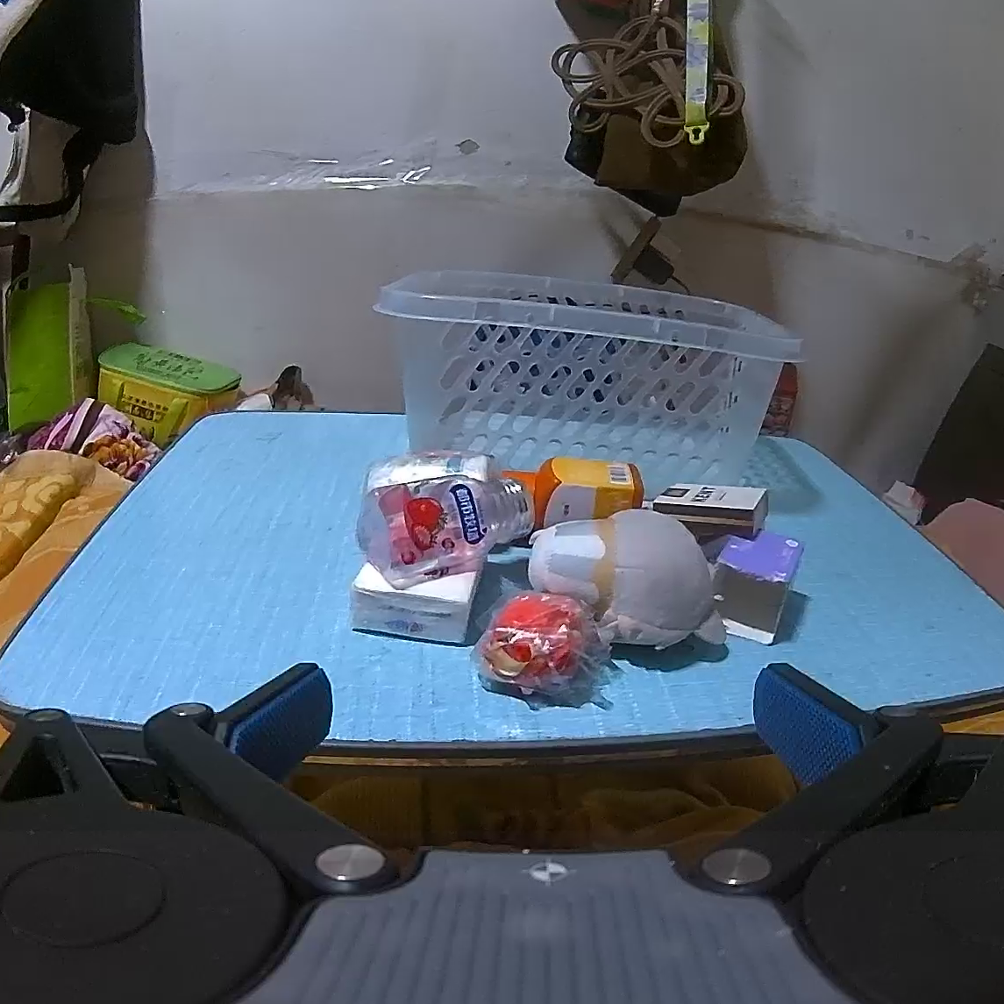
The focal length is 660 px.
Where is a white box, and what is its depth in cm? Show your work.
Location: (416, 605)
Edge pixels: (351, 599), (472, 610)
Span in pixels = √((472 − 351)² + (610 − 599)²) = 121 px
Real span ≈ 5.5 cm
Distance from the camera = focal length × real span ÷ span in pixels = 660 × 5.5 ÷ 121 = 30.0 cm
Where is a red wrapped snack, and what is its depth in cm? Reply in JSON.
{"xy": [538, 644], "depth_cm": 25.1}
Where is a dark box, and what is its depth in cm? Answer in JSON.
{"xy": [709, 509], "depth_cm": 33.0}
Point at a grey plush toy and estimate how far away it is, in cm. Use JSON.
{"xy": [635, 579], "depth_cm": 27.6}
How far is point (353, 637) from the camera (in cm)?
28.4
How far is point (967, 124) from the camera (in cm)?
99.9
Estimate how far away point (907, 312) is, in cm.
118.6
